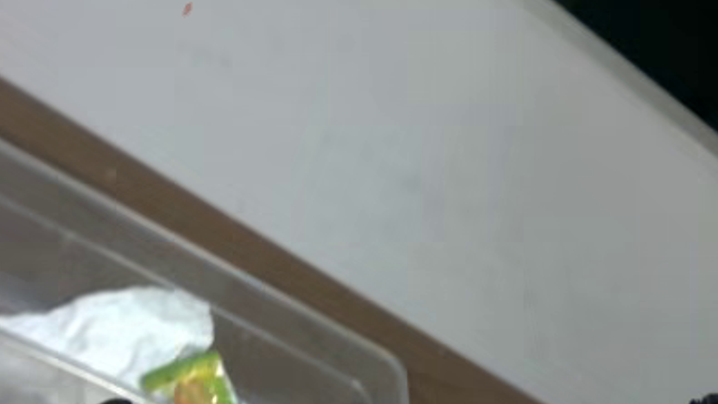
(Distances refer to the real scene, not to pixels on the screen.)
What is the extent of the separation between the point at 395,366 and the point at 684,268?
0.422 meters

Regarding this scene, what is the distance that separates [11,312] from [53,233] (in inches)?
2.29

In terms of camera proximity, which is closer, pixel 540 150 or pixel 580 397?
pixel 540 150

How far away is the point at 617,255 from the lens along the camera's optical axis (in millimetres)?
646

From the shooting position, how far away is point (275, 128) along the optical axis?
2.067ft

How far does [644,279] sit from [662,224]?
69 mm

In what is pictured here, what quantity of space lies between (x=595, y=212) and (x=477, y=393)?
0.245 m

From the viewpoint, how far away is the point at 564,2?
57.4 centimetres

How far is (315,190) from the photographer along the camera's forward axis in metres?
0.650

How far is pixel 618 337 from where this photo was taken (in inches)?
26.81

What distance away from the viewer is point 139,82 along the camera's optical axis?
24.66 inches

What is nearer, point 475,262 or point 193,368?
point 193,368

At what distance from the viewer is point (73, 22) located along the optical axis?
61.1 cm

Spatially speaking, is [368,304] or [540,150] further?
[368,304]

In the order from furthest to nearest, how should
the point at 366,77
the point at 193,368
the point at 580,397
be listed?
the point at 580,397 → the point at 366,77 → the point at 193,368

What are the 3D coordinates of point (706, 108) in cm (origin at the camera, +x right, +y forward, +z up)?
(36.8, 59.6, 9.9)

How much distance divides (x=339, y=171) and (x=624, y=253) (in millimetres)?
334

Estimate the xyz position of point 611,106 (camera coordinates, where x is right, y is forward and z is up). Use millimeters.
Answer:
(262, 592, 99)

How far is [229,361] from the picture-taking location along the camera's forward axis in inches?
16.81

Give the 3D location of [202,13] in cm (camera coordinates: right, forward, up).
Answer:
(-15.1, 59.8, 18.3)

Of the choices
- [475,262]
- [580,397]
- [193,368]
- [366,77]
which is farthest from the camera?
[580,397]

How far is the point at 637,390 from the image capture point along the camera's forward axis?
2.309 feet

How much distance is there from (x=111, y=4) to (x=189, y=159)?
16.6 cm
